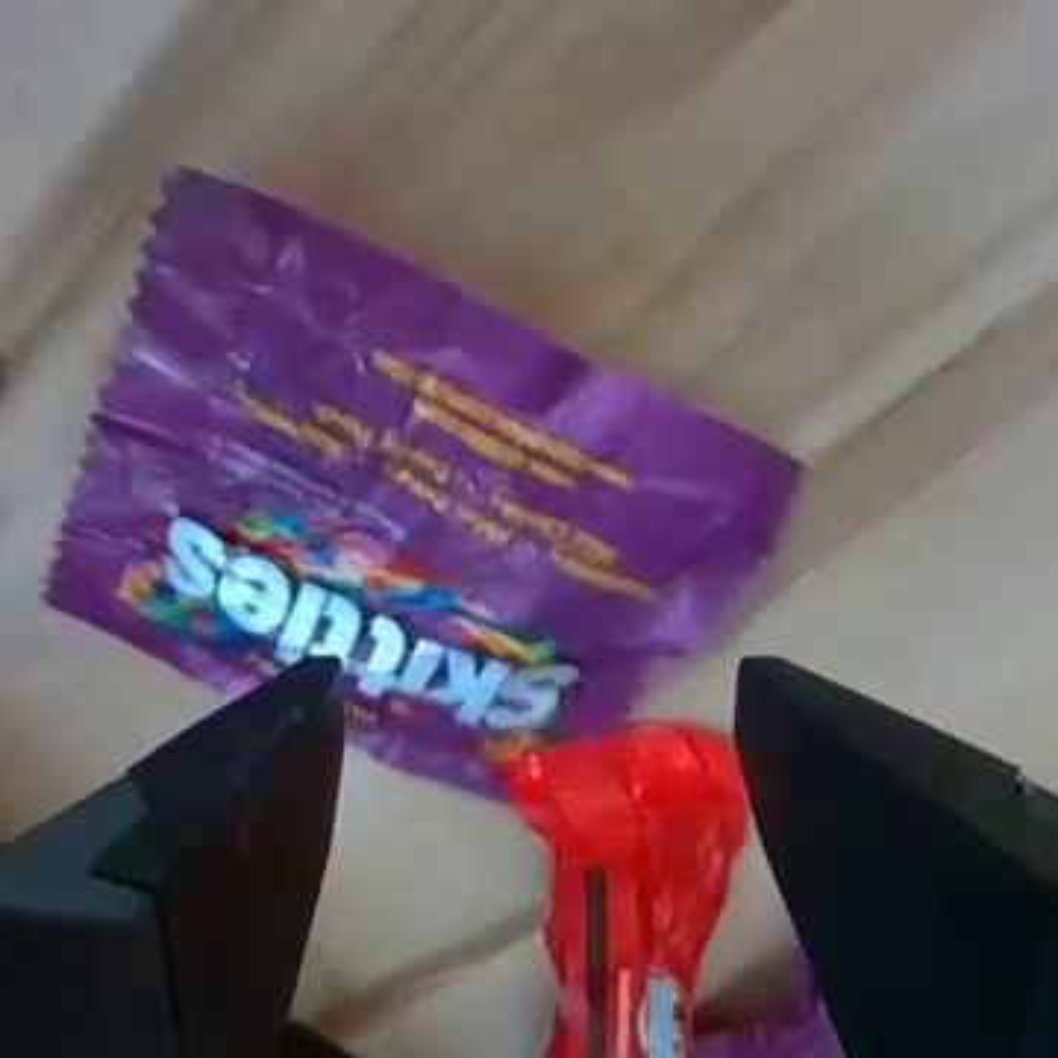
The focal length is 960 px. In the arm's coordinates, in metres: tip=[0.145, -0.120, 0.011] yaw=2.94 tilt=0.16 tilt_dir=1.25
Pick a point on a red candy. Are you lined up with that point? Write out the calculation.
Red candy: at (633, 880)
Spot straight below the gripper: (546, 599)
Gap right in the image ≈ 0.014 m
Gap up in the image ≈ -0.042 m
Image right, in the arm's axes = (cos(yaw), sin(yaw)) = (cos(2.94), sin(2.94)) = (-0.980, 0.200)
Image up, in the arm's axes = (-sin(yaw), cos(yaw)) = (-0.200, -0.980)
Move = gap right × image right + gap up × image up = 0.014 × (-0.980, 0.200) + (-0.042) × (-0.200, -0.980) = (-0.005, 0.044) m
Goal = tip + move = (0.145, -0.120) + (-0.005, 0.044) = (0.140, -0.076) m
Length of the move = √((-0.005)² + 0.044²) = 0.044 m
Lined up (within 0.02 m)? 0.044 ≥ 0.02, so no
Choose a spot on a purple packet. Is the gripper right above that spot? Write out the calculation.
Purple packet: at (401, 483)
Spot straight below the gripper: (546, 599)
Gap right in the image ≈ -0.019 m
Gap up in the image ≈ 0.018 m
Image right, in the arm's axes = (cos(yaw), sin(yaw)) = (cos(2.94), sin(2.94)) = (-0.980, 0.200)
Image up, in the arm's axes = (-sin(yaw), cos(yaw)) = (-0.200, -0.980)
Move = gap right × image right + gap up × image up = -0.019 × (-0.980, 0.200) + 0.018 × (-0.200, -0.980) = (0.015, -0.021) m
Goal = tip + move = (0.145, -0.120) + (0.015, -0.021) = (0.160, -0.141) m
Length of the move = √(0.015² + (-0.021)²) = 0.026 m
Lined up (within 0.02 m)? 0.026 ≥ 0.02, so no
